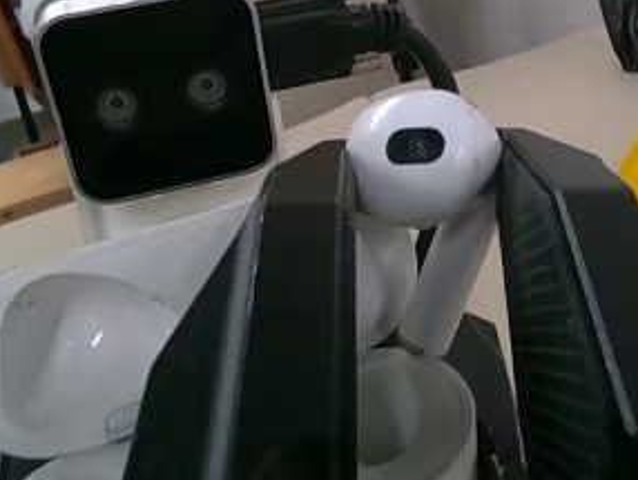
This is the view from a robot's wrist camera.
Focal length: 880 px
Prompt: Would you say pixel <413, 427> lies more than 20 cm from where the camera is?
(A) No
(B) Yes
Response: A

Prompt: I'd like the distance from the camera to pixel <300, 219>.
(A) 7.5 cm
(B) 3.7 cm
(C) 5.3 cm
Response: A

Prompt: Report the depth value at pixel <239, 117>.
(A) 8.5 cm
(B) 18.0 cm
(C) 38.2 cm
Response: B

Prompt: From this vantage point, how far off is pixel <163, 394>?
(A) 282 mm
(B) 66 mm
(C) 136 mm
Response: B

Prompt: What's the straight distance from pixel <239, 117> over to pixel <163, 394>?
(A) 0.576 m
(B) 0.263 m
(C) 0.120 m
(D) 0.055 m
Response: C

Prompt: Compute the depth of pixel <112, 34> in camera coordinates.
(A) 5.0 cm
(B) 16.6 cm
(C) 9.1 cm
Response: B

